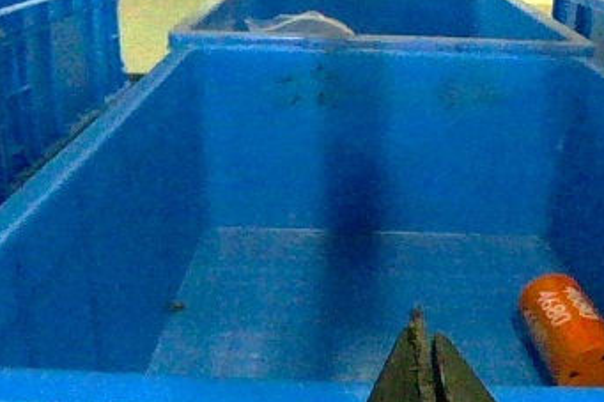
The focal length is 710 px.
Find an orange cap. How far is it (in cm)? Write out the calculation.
Position in the image: (581, 351)
Opposite edges: (543, 362), (601, 319)
Size in pixels = √((601 - 543)² + (362 - 319)²) = 72 px
Actual size ≈ 4.2 cm
Depth = focal length · actual size / size in pixels = 710 · 4.2 / 72 = 41.4 cm
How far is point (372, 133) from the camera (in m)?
0.573
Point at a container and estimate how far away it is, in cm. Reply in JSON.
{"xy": [114, 392], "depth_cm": 16.5}
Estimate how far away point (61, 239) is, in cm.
28.4
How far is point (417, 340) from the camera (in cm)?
9.6
